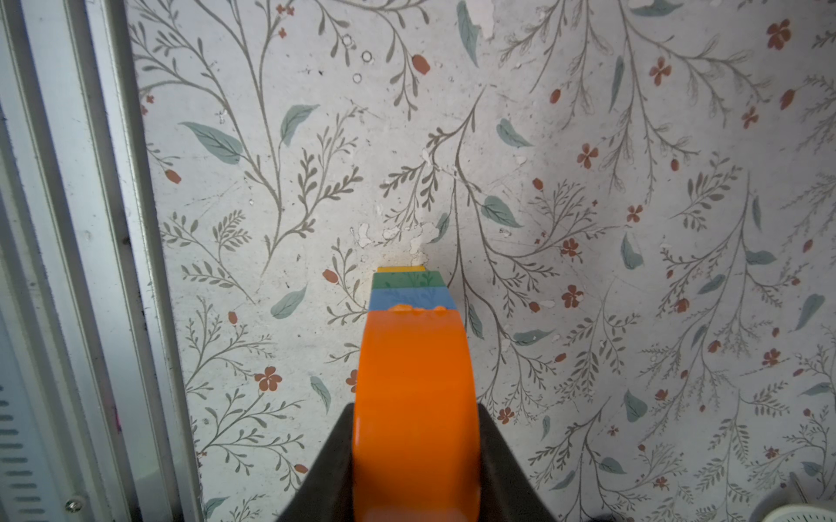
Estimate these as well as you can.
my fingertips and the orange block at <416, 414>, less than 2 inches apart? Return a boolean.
True
